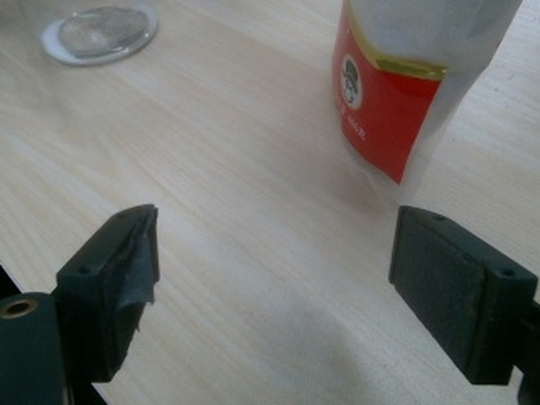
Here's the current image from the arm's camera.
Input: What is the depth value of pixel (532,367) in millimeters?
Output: ~66mm
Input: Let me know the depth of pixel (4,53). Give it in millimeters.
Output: ~235mm
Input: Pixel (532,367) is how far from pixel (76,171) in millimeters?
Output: ~186mm
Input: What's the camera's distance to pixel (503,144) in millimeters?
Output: ~187mm
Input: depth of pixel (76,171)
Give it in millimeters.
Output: ~178mm
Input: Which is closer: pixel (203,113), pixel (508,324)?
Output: pixel (508,324)
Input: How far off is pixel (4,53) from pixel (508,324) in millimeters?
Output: ~305mm
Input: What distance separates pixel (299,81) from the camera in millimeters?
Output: ~212mm
